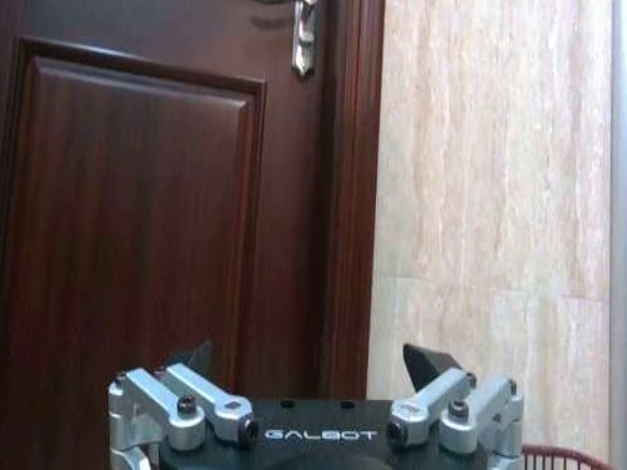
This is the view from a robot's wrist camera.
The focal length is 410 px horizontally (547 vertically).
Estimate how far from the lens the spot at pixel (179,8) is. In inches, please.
29.8 inches
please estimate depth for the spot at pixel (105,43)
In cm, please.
72.3 centimetres
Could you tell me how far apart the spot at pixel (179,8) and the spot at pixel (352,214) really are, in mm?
446 millimetres
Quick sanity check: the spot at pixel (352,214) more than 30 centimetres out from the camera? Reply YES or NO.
YES
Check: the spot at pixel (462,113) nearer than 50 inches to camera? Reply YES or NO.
YES
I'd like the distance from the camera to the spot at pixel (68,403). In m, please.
0.686 metres
